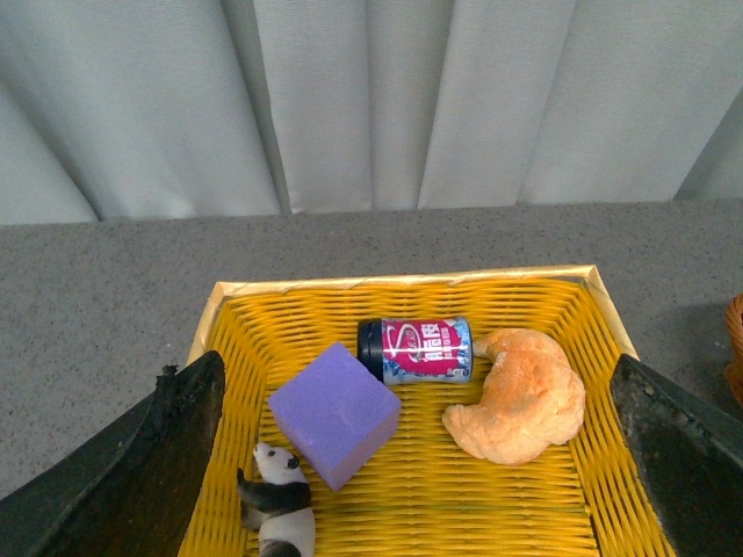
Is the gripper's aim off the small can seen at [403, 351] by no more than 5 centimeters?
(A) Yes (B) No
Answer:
(B) No
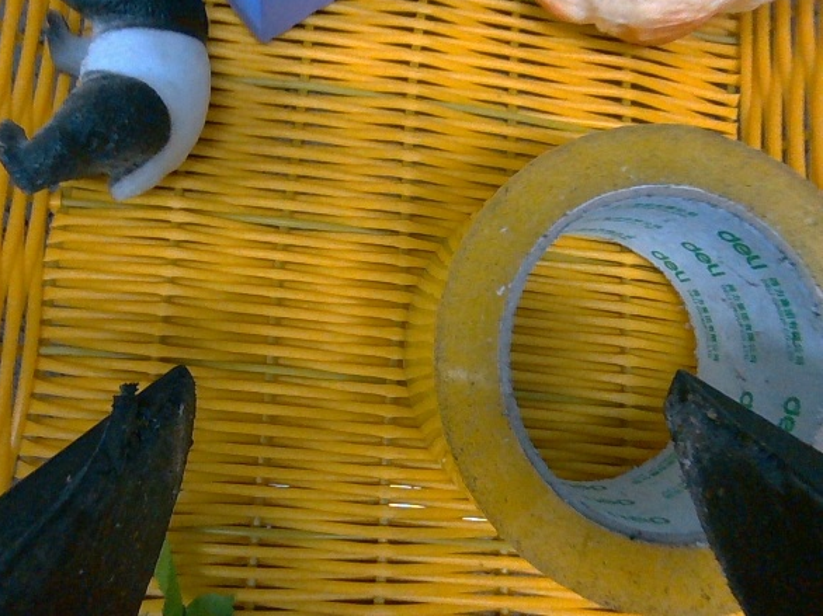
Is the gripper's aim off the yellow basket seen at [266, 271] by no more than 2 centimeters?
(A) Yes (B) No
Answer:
(B) No
